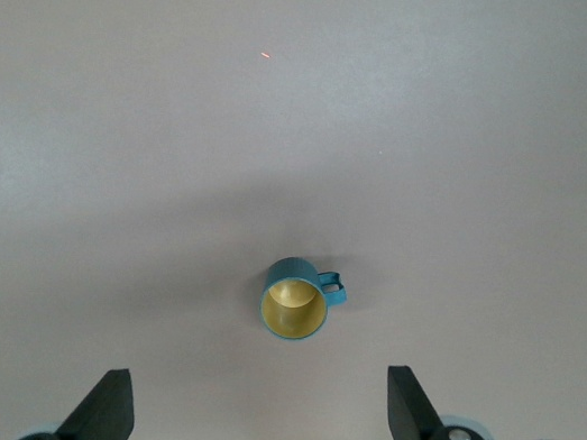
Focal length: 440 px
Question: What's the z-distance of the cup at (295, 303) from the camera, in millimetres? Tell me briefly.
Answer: Looks like 609 mm.

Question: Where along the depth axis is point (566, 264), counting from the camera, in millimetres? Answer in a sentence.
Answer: Its depth is about 599 mm.

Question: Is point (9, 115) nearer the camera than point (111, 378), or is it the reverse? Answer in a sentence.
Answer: Point (111, 378) is in front.

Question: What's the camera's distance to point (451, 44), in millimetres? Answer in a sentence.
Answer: Point (451, 44) sits about 542 mm away.

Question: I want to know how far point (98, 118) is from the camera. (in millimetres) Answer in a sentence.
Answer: I'd estimate 567 mm.

